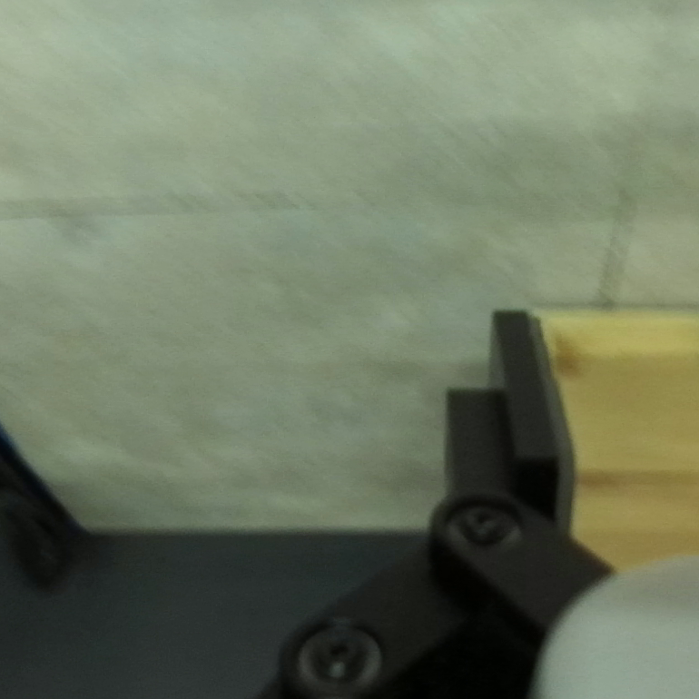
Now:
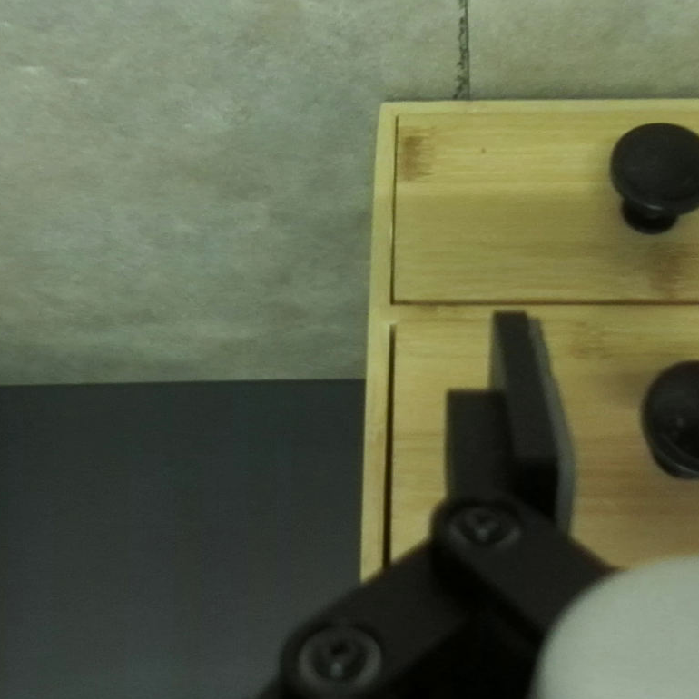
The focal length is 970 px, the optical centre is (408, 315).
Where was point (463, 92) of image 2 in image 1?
[601, 303]
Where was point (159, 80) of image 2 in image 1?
[361, 291]
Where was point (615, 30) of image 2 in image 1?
out of view
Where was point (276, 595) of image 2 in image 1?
out of view
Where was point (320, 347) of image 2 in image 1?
hidden
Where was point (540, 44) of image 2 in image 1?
[674, 273]
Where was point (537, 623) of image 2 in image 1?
on the gripper
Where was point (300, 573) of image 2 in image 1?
out of view
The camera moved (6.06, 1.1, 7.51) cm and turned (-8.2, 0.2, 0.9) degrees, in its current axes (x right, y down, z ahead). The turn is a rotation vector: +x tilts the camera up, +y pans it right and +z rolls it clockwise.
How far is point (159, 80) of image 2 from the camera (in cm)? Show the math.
Same point in image 1: (361, 291)
Lens distortion: small
Without the rotation = (361, 291) rotated by (8.2, -0.2, -0.9) degrees = (355, 151)
Shift in x = 355 - 159 = 196 px
Pixels from centre = 355 - 408 = -53 px
Depth = (focal length * move right - pixels from centre * move ahead) / shift = (970 * 6.06 - (-53) * 7.51) / 196 = (5878.2 - (-398.03)) / 196 = 6276.23 / 196 = 32.0 cm
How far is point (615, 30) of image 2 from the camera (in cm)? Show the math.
Same point in image 1: out of view, so can't triangulate
Depth by eye ≈ 28.6 cm
